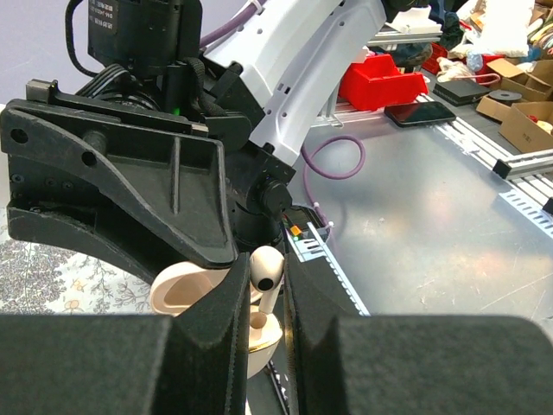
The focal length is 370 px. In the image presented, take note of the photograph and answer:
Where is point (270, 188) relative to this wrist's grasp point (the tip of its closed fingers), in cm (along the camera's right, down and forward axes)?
(-0.3, -4.0, 24.9)

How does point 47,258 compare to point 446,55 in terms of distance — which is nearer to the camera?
point 47,258

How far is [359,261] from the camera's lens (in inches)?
19.49

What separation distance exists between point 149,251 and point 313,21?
26.9 cm

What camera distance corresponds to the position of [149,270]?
173 mm

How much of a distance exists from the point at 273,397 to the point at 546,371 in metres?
0.370

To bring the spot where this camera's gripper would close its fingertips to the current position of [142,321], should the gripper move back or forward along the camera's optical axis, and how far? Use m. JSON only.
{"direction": "back", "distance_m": 0.115}

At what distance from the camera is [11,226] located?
0.189 m

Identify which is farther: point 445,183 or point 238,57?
point 445,183

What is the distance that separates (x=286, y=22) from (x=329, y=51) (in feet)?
0.263

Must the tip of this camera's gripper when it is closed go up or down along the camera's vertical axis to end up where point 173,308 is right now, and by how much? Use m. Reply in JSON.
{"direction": "down", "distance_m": 0.020}

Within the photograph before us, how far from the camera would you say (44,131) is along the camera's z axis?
16.4 centimetres

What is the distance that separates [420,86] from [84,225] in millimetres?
815

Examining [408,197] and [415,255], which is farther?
[408,197]

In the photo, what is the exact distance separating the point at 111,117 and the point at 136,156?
0.91 inches

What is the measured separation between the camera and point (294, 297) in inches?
3.76

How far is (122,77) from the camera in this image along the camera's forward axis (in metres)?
0.240

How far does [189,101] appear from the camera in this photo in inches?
11.32

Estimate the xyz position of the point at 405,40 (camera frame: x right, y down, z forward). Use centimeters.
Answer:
(40.8, -52.8, 117.3)

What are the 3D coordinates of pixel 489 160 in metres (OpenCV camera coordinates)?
(0.405, -0.089, 0.704)

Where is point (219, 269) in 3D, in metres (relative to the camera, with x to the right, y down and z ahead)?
(-0.023, 0.025, 0.151)

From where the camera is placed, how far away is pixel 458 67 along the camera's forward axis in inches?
120.19

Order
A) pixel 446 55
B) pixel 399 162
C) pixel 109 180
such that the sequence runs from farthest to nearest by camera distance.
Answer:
pixel 446 55, pixel 399 162, pixel 109 180

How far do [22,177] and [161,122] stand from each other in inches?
2.94

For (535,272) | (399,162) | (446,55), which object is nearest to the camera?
(535,272)

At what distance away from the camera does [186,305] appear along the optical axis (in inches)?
5.95

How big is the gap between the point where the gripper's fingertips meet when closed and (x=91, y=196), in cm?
10.9
